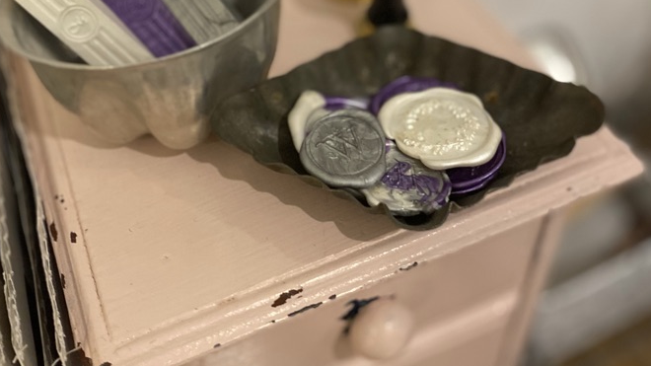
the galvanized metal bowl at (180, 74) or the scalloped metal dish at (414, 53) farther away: the scalloped metal dish
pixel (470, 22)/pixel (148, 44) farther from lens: pixel (470, 22)
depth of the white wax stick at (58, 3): 25.9 centimetres
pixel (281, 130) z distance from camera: 27.9 centimetres
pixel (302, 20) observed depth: 34.4 centimetres
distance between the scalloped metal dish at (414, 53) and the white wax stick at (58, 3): 11.5 centimetres
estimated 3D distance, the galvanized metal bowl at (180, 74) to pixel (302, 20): 9.0 centimetres
